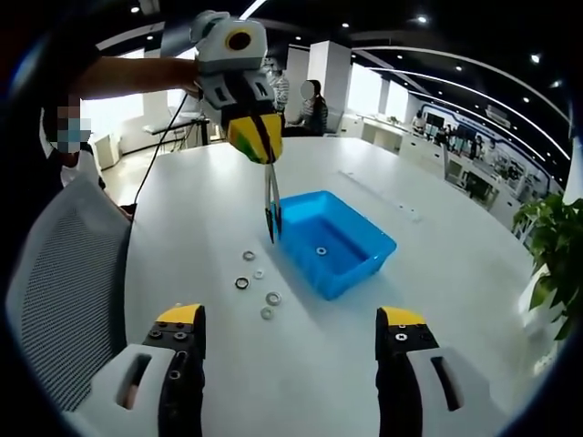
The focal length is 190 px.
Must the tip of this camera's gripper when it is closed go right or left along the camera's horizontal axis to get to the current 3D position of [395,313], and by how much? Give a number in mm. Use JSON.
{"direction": "right", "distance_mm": 75}

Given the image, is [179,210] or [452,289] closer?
[452,289]

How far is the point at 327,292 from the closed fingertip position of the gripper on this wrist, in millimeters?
98

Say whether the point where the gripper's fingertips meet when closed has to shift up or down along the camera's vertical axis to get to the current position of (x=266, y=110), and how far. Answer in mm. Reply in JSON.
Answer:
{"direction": "up", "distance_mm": 170}

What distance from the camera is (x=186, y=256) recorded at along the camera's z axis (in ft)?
0.834

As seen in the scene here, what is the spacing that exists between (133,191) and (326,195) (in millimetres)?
2508

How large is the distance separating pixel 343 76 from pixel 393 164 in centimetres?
425.7

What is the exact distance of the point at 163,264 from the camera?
0.234 metres

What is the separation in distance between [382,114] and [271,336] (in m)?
6.153

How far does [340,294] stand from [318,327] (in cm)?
5.6

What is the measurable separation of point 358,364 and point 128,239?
42.0cm

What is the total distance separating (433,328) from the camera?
182 millimetres

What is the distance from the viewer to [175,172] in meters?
0.494

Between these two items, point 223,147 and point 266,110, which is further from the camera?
point 223,147

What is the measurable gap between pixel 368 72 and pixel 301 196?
5767mm

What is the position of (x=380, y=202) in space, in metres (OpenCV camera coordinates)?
(0.218, -0.050, 0.445)

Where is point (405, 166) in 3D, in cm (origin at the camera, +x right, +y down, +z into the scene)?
(54.7, -27.4, 79.0)

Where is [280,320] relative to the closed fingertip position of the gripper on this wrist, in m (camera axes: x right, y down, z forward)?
(-0.018, 0.049, 0.071)

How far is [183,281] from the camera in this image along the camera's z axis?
21.9 centimetres

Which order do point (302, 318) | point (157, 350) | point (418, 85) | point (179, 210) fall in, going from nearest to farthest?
point (157, 350) → point (302, 318) → point (179, 210) → point (418, 85)

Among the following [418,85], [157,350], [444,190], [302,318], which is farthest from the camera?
[418,85]

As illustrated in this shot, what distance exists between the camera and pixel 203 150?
67.5cm

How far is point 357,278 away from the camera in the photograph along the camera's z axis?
0.731 ft

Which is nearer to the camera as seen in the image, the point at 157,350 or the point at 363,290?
the point at 157,350

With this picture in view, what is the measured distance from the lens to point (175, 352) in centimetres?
7.7

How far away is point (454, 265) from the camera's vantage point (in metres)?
0.279

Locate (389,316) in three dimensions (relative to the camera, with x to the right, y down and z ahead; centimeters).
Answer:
(7.3, 7.1, 12.0)
